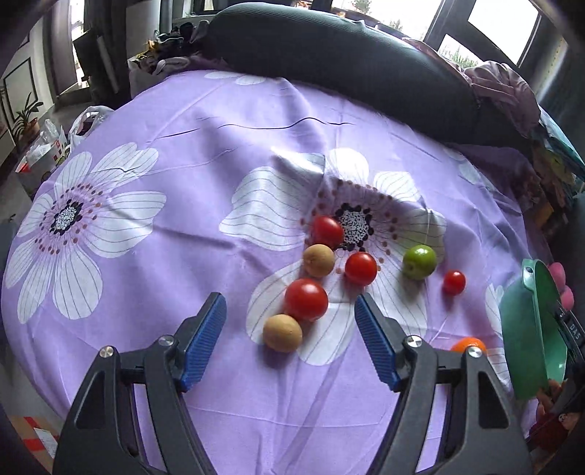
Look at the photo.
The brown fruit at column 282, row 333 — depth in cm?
13.5 cm
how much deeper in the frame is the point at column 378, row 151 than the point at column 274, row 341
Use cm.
16.4 cm
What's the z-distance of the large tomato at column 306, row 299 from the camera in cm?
14.8 cm
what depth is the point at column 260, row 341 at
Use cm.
14.2 cm
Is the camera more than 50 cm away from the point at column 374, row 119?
no
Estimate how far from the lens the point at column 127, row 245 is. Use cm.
15.7 cm
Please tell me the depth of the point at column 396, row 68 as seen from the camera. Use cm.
37.0 cm
